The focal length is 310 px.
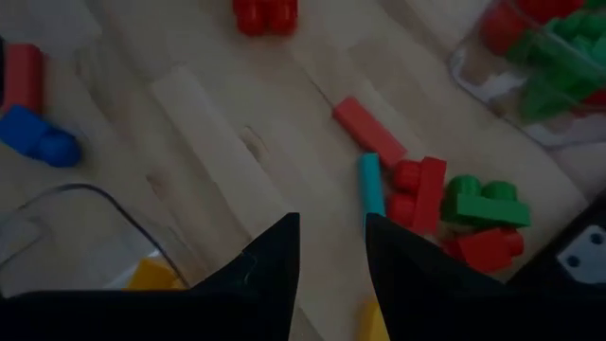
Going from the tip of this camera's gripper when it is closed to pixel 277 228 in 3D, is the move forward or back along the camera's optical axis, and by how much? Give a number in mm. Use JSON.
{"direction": "back", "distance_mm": 19}

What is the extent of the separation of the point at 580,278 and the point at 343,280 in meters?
0.168

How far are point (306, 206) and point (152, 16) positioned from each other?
0.255m

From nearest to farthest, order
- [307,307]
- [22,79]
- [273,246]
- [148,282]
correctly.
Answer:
[273,246], [148,282], [307,307], [22,79]

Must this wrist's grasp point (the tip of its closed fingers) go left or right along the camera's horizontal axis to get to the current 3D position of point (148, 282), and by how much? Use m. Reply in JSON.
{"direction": "left", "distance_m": 0.120}

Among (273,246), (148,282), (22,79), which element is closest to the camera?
(273,246)

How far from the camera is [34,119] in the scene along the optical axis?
261mm

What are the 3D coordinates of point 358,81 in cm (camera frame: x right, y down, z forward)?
(5.3, -9.1, 31.1)

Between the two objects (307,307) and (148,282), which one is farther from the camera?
(307,307)

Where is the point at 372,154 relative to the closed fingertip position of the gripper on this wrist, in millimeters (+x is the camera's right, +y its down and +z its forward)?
(48, -33, 162)

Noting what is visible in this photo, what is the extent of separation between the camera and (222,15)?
32.3 cm

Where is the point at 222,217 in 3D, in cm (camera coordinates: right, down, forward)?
(-7.6, 4.2, 28.0)

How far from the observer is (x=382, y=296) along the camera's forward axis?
0.090 m

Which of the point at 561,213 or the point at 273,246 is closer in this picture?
the point at 273,246

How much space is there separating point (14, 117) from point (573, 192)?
51.2cm

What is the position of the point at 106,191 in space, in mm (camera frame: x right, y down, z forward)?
(-184, 19, 282)

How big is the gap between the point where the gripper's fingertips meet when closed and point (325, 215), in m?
0.176

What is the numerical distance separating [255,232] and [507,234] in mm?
217

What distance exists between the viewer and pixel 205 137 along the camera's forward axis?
29.5 cm

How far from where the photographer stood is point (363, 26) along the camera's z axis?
32.5cm

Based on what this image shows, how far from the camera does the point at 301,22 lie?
323 mm

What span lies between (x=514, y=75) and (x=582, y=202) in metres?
0.141

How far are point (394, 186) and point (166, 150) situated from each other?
217 millimetres

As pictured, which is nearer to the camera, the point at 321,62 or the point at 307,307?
the point at 307,307

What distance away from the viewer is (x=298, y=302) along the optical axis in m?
0.267

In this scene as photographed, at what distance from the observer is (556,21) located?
29.2 centimetres

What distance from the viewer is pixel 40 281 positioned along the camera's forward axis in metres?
0.265
